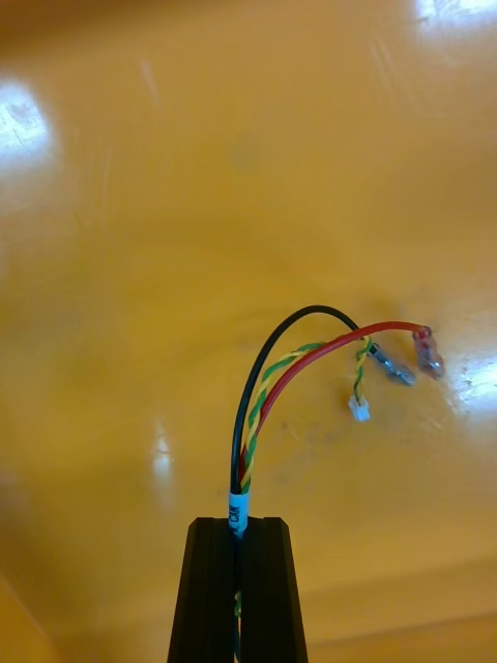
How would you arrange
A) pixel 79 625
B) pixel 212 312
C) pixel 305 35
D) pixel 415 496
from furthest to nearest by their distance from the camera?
1. pixel 79 625
2. pixel 415 496
3. pixel 212 312
4. pixel 305 35

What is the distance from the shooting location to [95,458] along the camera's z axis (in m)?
0.144

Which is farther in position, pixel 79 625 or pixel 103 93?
pixel 79 625

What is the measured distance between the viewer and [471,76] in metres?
0.100

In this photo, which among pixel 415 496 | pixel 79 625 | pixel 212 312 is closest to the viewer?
pixel 212 312

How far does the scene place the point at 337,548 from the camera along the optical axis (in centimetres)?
16.7

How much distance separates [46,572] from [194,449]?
9.0cm

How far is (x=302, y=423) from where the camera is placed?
0.141m

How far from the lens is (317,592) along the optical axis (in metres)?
0.178

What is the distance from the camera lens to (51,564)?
0.166 metres

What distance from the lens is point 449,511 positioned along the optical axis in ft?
0.528

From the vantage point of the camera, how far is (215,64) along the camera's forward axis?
97mm

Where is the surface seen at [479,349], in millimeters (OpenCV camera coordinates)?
(78, 6, 132)

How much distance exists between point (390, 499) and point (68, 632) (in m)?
0.157

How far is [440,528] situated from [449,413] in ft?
0.188

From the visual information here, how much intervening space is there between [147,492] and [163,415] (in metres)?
0.035

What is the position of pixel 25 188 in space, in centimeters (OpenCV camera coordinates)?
(-5.7, -3.8, 10.7)

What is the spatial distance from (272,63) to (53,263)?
0.078 m

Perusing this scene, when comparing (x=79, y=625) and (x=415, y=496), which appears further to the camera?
(x=79, y=625)

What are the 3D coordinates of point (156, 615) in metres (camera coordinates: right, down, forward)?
(-0.037, 0.128, 0.181)

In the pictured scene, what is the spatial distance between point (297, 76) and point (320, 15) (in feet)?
0.043

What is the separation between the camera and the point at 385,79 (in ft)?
0.327

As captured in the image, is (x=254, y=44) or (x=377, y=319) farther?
(x=377, y=319)
